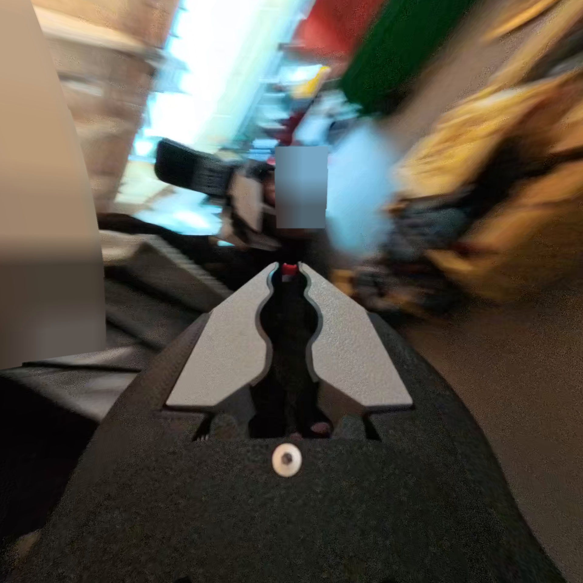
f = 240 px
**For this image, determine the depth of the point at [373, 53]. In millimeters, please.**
Somewhere near 424 millimeters.

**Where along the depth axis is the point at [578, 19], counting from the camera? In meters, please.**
0.137 meters.

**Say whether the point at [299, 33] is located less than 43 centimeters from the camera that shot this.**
no

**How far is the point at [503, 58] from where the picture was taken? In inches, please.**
Approximately 10.1 inches.

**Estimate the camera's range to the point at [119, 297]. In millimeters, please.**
It's roughly 296 millimeters from the lens.

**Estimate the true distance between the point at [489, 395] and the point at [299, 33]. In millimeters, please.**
roughly 1363 millimeters

